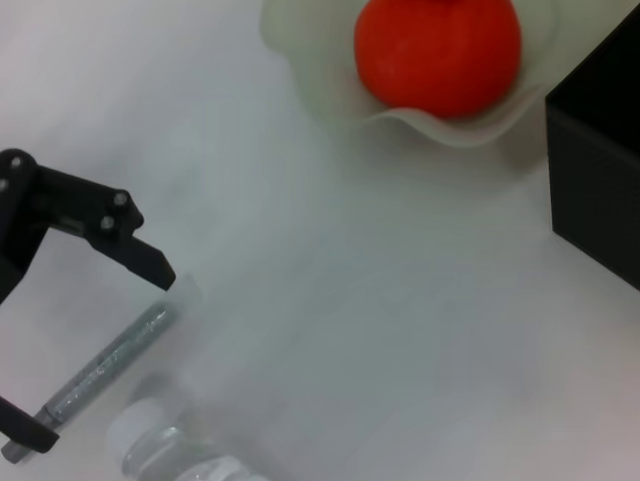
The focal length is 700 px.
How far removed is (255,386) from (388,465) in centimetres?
7.8

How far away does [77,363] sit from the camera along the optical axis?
0.394 m

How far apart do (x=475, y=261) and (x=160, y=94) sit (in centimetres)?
24.1

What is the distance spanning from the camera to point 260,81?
17.17 inches

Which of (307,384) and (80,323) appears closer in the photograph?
(307,384)

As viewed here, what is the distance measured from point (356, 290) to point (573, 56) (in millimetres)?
167

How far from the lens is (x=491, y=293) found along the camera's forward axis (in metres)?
0.332

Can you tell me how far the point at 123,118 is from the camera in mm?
462

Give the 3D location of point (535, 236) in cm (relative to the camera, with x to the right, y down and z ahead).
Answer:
(10.4, -0.2, 33.7)

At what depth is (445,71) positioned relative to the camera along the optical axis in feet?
1.117

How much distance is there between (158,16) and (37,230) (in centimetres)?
24.3

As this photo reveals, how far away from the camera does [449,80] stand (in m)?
0.341

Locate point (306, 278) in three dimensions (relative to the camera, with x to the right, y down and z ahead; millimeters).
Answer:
(-7, 20, 369)

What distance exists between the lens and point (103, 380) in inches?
14.75

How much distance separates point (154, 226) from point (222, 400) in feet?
0.390

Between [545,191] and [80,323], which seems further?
[80,323]

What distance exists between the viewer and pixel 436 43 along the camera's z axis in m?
0.339

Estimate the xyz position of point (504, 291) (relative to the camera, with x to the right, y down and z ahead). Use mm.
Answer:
(87, 24, 331)

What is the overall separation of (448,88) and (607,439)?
0.574 ft

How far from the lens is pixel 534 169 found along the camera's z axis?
35.2cm
